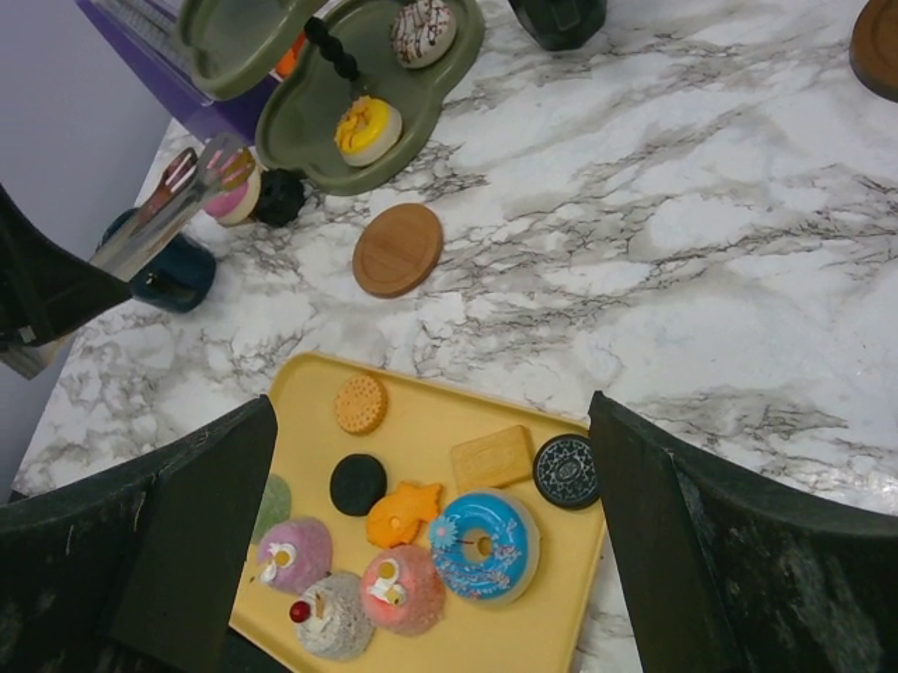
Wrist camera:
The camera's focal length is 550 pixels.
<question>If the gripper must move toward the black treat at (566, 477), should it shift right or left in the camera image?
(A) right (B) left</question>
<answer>A</answer>
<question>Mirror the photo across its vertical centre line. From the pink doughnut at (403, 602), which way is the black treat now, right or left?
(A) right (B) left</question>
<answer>B</answer>
